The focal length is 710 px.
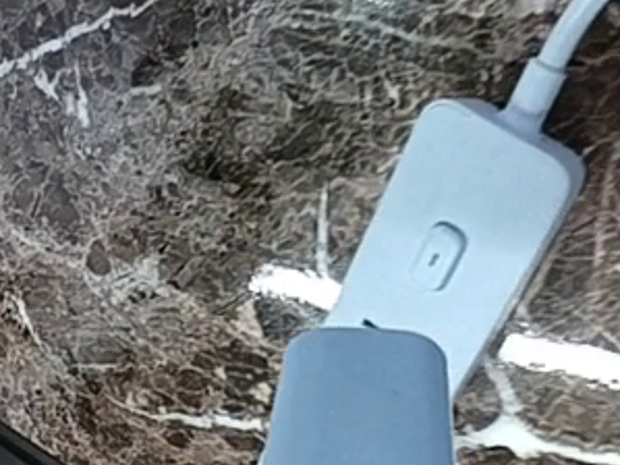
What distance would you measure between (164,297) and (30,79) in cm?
12.2

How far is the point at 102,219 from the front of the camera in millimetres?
298

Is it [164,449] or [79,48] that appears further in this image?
[164,449]

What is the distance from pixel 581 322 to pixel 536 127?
61mm

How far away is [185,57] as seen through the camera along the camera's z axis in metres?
0.254

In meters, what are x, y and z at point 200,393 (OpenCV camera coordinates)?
(-0.045, 0.066, 0.287)

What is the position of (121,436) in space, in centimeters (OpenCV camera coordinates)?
(-9.1, 9.9, 32.6)

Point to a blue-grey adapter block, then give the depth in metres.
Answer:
(355, 451), 0.090 metres

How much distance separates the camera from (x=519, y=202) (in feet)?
0.554

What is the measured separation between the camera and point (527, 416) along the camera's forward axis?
0.209 m

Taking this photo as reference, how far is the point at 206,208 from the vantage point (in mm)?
263

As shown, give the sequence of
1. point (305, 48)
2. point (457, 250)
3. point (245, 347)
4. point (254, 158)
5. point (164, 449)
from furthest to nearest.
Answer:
point (164, 449) → point (245, 347) → point (254, 158) → point (305, 48) → point (457, 250)

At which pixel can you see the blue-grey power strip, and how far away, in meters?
(465,204), 0.177 meters

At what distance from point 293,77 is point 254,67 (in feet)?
0.055

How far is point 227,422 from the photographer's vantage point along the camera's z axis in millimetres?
282

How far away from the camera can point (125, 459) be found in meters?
0.329

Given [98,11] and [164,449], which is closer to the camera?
[98,11]

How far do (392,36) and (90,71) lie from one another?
142 millimetres

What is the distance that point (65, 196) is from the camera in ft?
1.019
